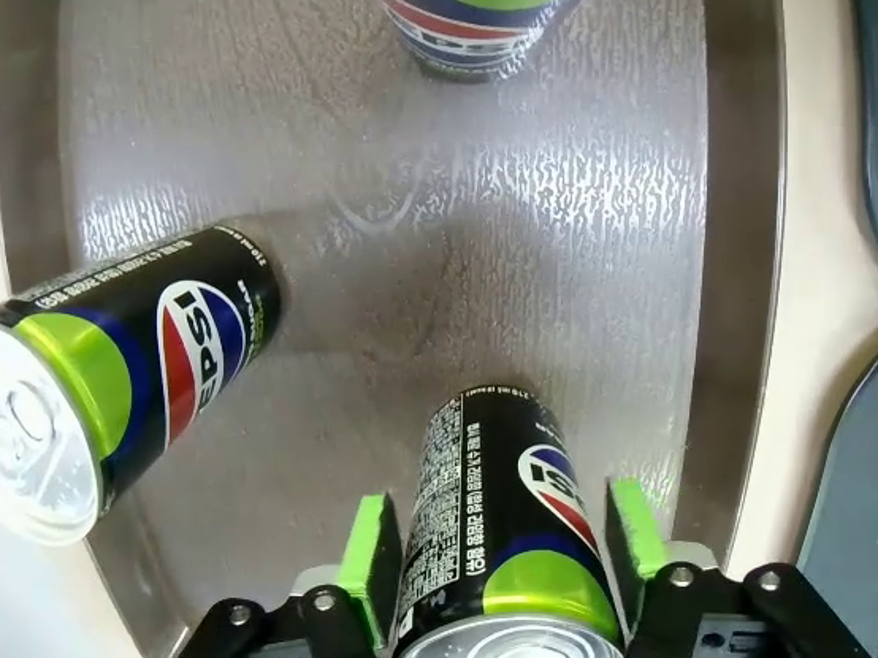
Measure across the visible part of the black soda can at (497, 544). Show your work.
True size ≈ 4.3 cm
Edges: (407, 549), (595, 539)
Apparent size = √((595 - 407)² + (549 - 539)²) = 188 px
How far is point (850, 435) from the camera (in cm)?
23.0
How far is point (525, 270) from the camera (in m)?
0.196
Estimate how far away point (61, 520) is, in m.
0.090
